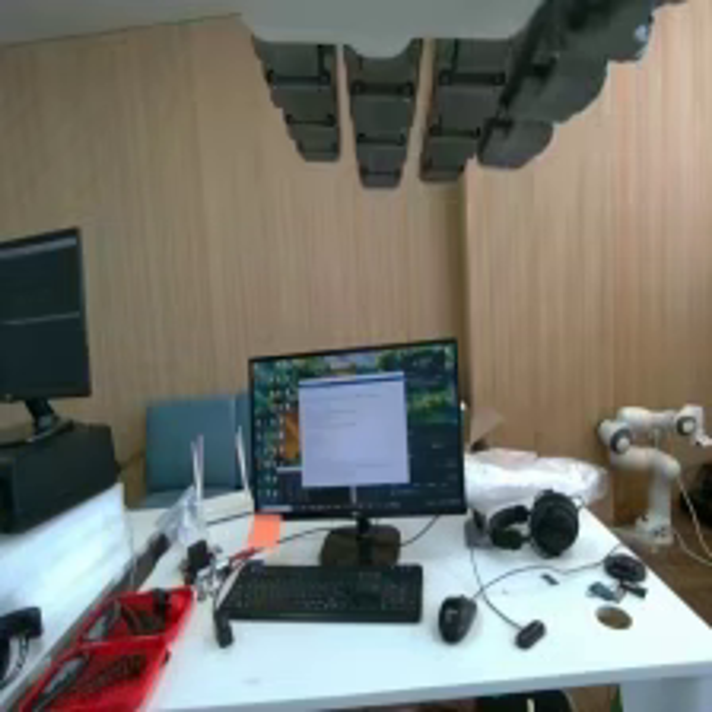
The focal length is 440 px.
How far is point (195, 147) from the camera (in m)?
2.803
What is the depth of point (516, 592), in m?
0.931
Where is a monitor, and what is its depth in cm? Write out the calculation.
Location: (373, 430)
Edge pixels: (253, 446), (459, 433)
Size in the image = √((459 - 253)² + (446 - 433)²) = 206 px
Actual size ≈ 54.0 cm
Depth = focal length · actual size / size in the image = 440 · 54.0 / 206 = 115.3 cm
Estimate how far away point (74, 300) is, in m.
1.128
